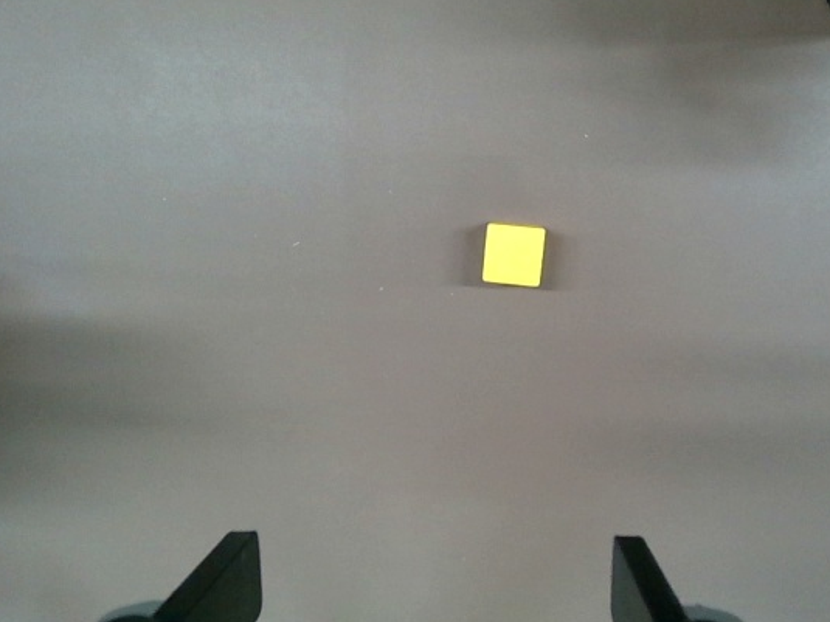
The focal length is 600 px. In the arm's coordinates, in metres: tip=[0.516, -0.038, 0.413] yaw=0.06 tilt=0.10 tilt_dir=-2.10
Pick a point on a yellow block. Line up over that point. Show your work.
Yellow block: pixel (514, 245)
Where the gripper would land: (489, 310)
Gap right in the picture ≈ 0.024 m
Gap up in the picture ≈ 0.064 m
Picture right, in the arm's axes = (cos(yaw), sin(yaw)) = (cos(0.06), sin(0.06)) = (0.998, 0.060)
Picture up, in the arm's axes = (-sin(yaw), cos(yaw)) = (-0.060, 0.998)
Move = gap right × picture right + gap up × picture up = 0.024 × (0.998, 0.060) + 0.064 × (-0.060, 0.998) = (0.020, 0.065) m
New position = tip + move = (0.516, -0.038) + (0.020, 0.065) = (0.536, 0.027) m
Length of the move = √(0.020² + 0.065²) = 0.068 m
Already lined up (within 0.02 m)? 0.068 ≥ 0.02, so no
